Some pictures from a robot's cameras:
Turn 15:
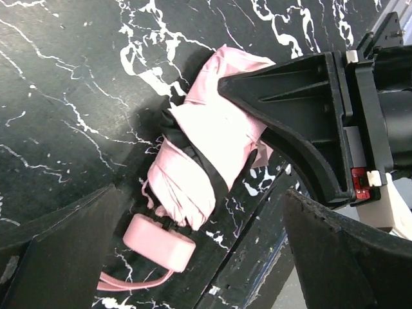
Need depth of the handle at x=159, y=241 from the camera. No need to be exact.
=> 8 inches.
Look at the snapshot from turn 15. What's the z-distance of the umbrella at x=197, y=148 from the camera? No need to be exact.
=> 8 inches.
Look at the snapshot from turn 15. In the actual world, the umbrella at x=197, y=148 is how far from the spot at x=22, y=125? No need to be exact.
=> 4 inches.
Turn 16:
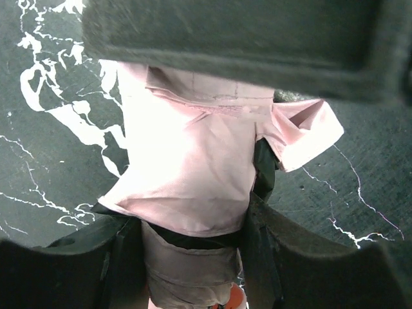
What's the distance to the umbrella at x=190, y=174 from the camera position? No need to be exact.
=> 3 inches.
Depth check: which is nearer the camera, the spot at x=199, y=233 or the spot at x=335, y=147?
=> The spot at x=199, y=233.
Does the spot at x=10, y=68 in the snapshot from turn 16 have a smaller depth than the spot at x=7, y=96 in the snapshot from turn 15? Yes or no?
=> Yes.
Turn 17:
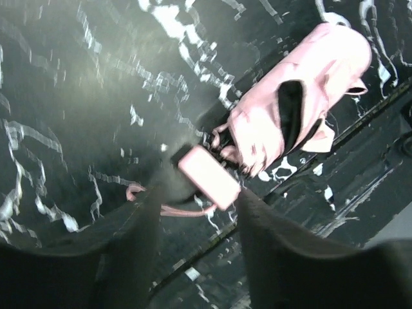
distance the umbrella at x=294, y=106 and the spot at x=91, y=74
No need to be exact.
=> 6 inches.
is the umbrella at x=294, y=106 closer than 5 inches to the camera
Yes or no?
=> No.
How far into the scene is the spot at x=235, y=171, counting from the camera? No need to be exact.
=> 10 inches.
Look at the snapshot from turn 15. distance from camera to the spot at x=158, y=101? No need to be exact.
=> 9 inches.
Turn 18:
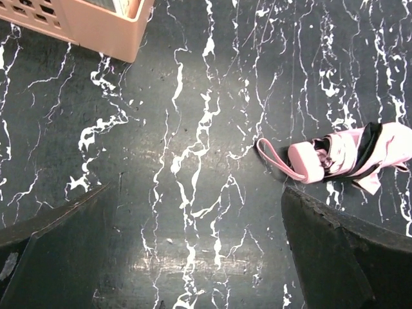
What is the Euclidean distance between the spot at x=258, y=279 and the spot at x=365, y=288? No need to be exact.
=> 12 inches.
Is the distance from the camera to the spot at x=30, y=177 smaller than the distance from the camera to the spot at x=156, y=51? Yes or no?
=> Yes.
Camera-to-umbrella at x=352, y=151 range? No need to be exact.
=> 13 inches.
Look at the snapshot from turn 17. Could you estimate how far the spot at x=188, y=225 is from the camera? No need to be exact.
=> 10 inches.
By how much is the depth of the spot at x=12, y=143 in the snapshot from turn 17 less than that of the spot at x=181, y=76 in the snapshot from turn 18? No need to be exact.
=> 6 inches.
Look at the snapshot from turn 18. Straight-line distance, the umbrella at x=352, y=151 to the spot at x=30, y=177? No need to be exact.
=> 15 inches.
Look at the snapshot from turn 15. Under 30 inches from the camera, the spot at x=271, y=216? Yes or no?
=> Yes.
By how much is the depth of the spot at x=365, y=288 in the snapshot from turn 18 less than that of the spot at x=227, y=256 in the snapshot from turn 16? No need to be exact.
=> 1 inch.
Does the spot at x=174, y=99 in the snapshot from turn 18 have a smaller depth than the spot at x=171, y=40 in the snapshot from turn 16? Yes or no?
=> No.
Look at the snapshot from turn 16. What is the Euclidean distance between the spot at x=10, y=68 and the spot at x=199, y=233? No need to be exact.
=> 5 inches.
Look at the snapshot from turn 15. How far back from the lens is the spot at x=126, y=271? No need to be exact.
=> 9 inches.
